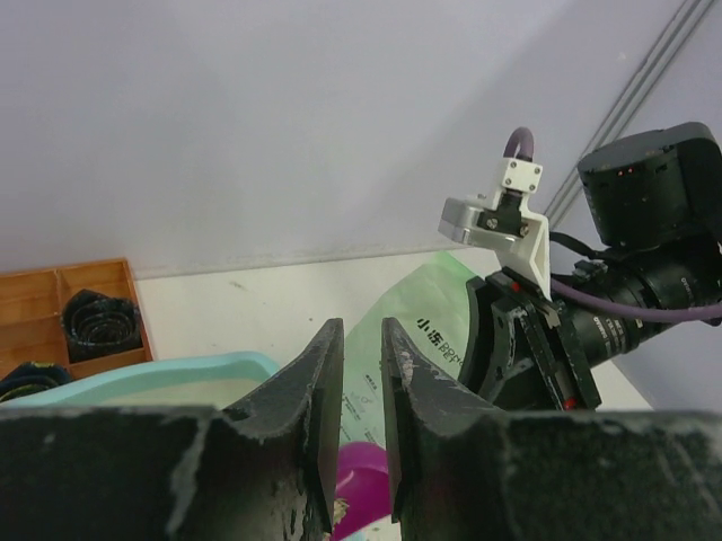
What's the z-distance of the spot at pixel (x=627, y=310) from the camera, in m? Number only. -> 0.254
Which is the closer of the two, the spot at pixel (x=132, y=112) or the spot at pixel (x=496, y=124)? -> spot at pixel (x=132, y=112)
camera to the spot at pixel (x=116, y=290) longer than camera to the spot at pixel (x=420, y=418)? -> yep
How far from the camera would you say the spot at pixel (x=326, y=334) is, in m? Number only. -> 0.127
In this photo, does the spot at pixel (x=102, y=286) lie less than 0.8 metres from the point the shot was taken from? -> yep
